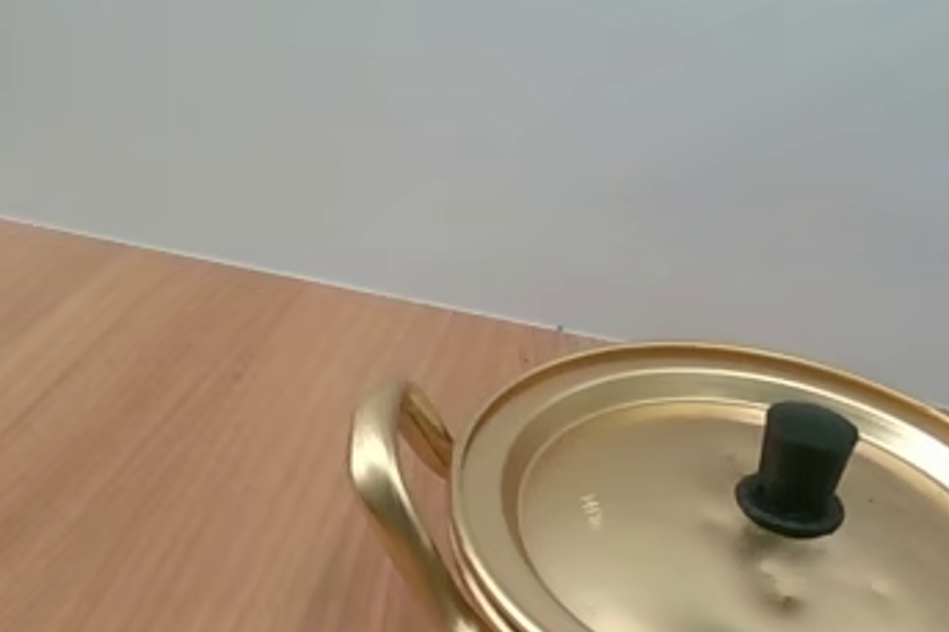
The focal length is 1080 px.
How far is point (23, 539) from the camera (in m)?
0.315
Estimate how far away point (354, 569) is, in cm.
33.3
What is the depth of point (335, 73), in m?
0.430
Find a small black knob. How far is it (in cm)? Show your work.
Position in the image: (787, 498)
Opposite edges: (783, 532), (814, 406)
Span in pixels = √((814 − 783)² + (532 − 406)²) = 130 px
Physical span ≈ 3.1 cm
Distance from the camera = focal length × physical span ÷ span in pixels = 1080 × 3.1 ÷ 130 = 25.8 cm
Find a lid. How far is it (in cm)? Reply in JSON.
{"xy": [762, 550], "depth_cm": 25.3}
